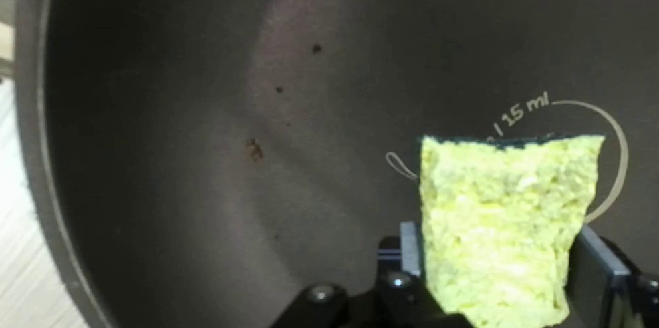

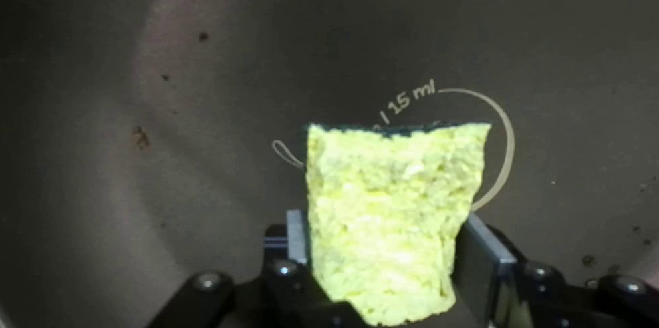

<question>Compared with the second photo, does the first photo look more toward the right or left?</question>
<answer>Left</answer>
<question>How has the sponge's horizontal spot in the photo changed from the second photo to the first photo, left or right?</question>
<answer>Right</answer>
